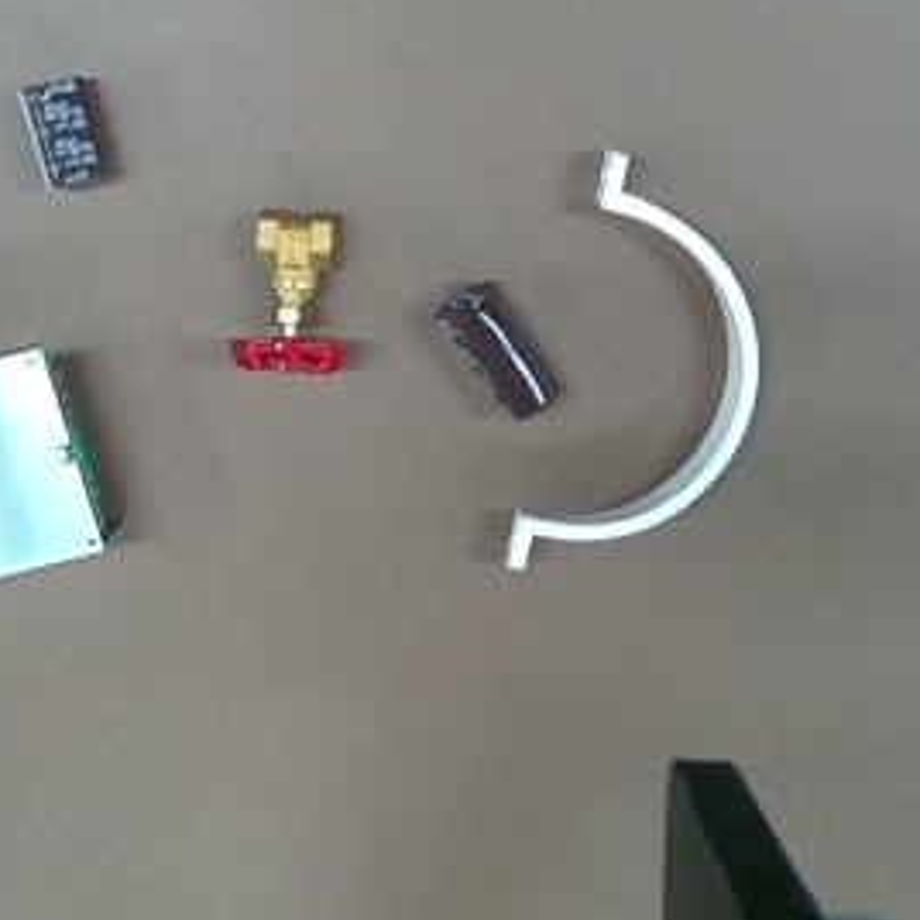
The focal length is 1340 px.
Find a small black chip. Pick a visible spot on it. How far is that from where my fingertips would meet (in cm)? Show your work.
Where the fingertips would meet: at (274, 833), depth ≈ 16.4 cm
Small black chip: at (60, 108), depth ≈ 59.5 cm
Ahead = object depth - fingertip depth = 59.5 - 16.4 = 43.1 cm
Right of the fingertips ≈ -12.3 cm
Down from the fingertips ≈ -16.2 cm
Total distance = √(ahead² + right² + down²) = √(43.1² + (-12.3)² + (-16.2)²) = 47.7 cm
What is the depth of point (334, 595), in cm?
65.3
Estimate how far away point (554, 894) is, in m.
0.676
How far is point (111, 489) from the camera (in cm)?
64.7
